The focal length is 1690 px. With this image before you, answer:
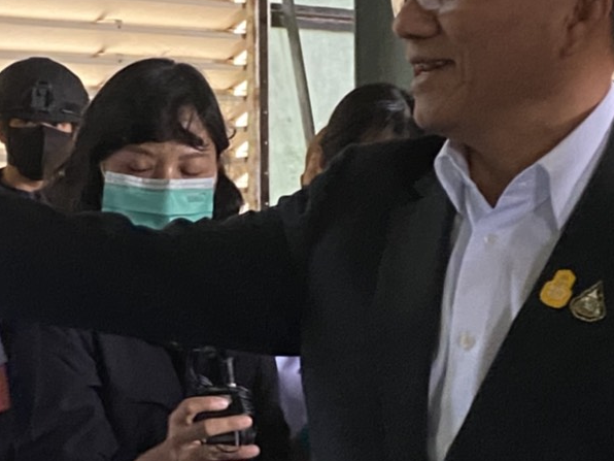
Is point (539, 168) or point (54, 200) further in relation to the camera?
point (54, 200)

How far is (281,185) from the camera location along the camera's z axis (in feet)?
28.0

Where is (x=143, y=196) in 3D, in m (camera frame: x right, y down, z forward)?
(-0.23, -0.05, 2.36)

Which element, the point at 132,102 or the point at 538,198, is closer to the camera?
the point at 538,198

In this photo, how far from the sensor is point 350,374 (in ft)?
4.80

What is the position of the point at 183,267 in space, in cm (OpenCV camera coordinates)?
(-11, 3, 154)

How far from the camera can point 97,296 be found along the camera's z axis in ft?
4.90

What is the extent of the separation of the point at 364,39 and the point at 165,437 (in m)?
4.65

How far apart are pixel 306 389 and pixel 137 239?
21 centimetres

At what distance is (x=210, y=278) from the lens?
1.54m

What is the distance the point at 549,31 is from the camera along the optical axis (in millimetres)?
1431

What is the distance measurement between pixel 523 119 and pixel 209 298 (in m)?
0.33

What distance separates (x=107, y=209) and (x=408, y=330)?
1044 mm

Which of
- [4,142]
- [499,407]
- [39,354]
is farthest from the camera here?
[4,142]

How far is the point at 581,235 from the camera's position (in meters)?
1.39

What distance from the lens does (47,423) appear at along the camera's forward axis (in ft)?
7.26

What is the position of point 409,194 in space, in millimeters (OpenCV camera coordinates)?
(92, -32, 1523)

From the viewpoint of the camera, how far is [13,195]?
4.91ft

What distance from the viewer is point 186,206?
7.80ft

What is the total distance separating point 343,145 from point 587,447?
2.27 m

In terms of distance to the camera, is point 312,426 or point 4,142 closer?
point 312,426

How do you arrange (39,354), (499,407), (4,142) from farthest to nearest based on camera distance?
(4,142)
(39,354)
(499,407)

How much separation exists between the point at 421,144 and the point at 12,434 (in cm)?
91
